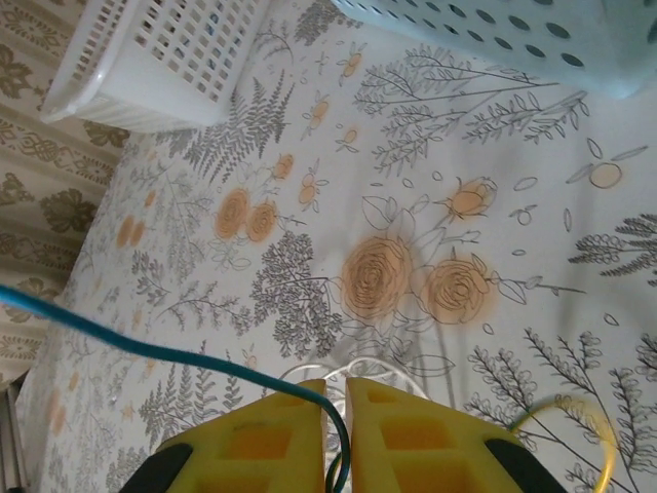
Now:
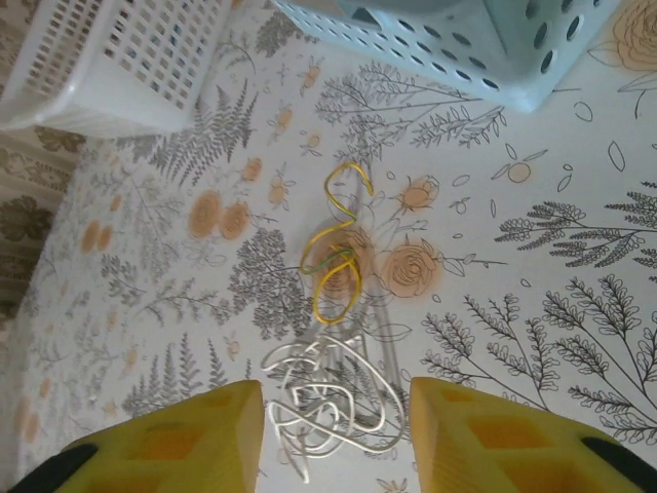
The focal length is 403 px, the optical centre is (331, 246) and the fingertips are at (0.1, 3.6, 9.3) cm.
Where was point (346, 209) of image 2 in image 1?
[383, 214]
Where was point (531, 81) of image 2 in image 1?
[633, 57]
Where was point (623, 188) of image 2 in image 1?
out of view
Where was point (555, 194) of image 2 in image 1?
[655, 205]
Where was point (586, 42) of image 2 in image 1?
out of view
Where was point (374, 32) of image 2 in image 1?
[425, 5]
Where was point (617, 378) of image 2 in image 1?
out of view
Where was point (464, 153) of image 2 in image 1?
[531, 150]
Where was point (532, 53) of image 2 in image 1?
[638, 15]
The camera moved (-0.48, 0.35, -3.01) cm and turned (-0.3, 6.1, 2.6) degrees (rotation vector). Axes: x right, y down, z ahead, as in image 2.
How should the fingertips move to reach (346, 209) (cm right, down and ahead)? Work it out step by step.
Match in image 1: (383, 214)
Lens distortion: small
Without the rotation = (383, 214) rotated by (0.3, -6.1, -2.6) degrees = (338, 211)
Parallax in x = 338 - 346 = -8 px, too small to triangulate
Depth ~ 22.6 cm
Right of the camera = (x - centre x) * depth / focal length = (346 - 331) * 22.6 / 403 = 0.8 cm
Down from the camera = (y - centre y) * depth / focal length = (209 - 246) * 22.6 / 403 = -2.1 cm
Offset = (right, down, depth) - fingertips = (0.8, -2.1, 22.6) - (0.1, 3.6, 9.3) = (0.7, -5.7, 13.3) cm
Between the fingers? no
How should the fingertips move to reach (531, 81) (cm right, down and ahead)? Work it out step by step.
Match in image 1: (633, 57)
Lens distortion: small
Without the rotation = (633, 57) rotated by (0.3, -6.1, -2.6) degrees = (563, 56)
Parallax in x = 563 - 531 = 32 px
Pixels from centre = 563 - 331 = 232 px
Depth = (focal length * move right - pixels from centre * move ahead) / parallax = (403 * (-0.48) - 232 * (-3.01)) / 32 = (-193.44 - (-698.32)) / 32 = 504.88 / 32 = 15.8 cm
Right of the camera ~ 8.0 cm
Down from the camera ~ -6.5 cm
Offset = (right, down, depth) - fingertips = (8.0, -6.5, 15.8) - (0.1, 3.6, 9.3) = (7.9, -10.1, 6.5) cm
Between the fingers? no
